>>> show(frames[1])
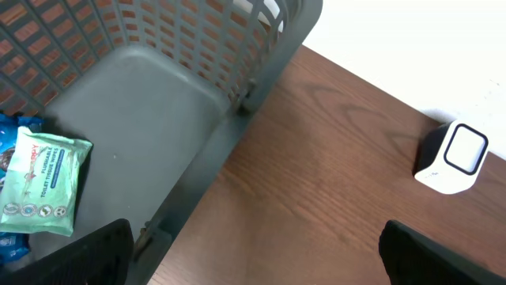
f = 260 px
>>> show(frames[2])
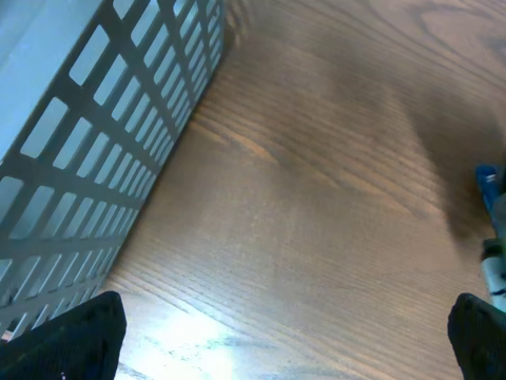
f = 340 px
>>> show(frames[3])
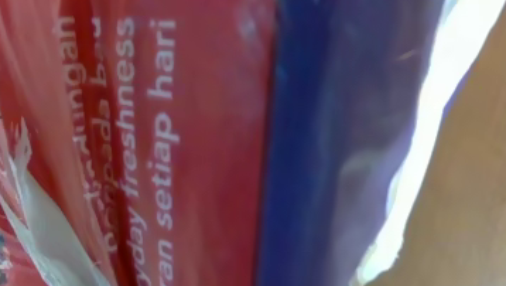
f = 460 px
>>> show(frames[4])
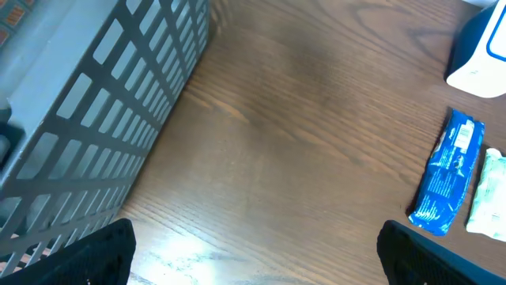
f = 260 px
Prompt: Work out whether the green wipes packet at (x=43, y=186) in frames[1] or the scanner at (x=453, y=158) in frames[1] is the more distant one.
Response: the scanner

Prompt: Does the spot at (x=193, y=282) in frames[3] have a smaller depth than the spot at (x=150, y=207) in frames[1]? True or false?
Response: true

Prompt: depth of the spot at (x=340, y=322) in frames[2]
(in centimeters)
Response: about 35.5 cm

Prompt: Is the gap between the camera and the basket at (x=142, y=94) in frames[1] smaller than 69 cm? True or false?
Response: true

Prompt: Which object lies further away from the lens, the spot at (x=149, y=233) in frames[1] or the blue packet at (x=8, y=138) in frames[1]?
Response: the blue packet at (x=8, y=138) in frames[1]

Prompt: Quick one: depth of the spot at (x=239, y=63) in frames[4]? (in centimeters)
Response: about 39.4 cm

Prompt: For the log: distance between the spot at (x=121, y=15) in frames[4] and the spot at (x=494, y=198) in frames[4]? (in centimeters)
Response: about 54.5 cm

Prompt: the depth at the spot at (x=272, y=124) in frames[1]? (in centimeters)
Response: about 48.6 cm

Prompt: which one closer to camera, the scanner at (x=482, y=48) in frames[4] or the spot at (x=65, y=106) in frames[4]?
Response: the spot at (x=65, y=106) in frames[4]

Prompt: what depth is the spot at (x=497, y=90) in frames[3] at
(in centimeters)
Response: about 22.1 cm

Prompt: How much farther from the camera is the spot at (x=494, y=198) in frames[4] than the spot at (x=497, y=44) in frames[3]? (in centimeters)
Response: 17.9 cm

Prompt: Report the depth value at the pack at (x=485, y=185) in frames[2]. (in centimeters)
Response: about 34.9 cm

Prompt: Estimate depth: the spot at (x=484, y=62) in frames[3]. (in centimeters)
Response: about 22.2 cm

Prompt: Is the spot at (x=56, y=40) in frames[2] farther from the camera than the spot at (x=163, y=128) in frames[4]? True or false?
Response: false

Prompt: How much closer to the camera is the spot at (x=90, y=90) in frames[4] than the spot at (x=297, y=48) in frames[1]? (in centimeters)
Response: 4.8 cm

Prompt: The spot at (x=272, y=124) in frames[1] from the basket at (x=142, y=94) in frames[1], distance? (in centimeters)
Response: about 23.2 cm

